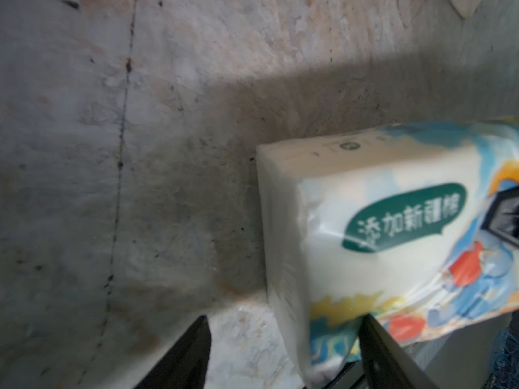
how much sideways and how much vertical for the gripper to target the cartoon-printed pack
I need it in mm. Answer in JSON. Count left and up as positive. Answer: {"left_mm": -32, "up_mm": 55}
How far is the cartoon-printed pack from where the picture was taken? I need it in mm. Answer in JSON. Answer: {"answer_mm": 72}
